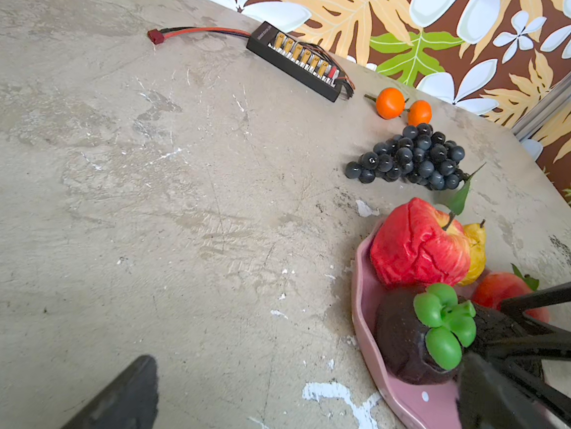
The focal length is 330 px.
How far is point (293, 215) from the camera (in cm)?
30.0
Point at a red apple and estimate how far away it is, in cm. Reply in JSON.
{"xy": [418, 253], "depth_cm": 24.9}
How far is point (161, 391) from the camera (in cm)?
17.8
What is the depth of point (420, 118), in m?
0.509
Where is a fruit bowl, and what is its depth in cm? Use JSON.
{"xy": [405, 396], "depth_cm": 23.1}
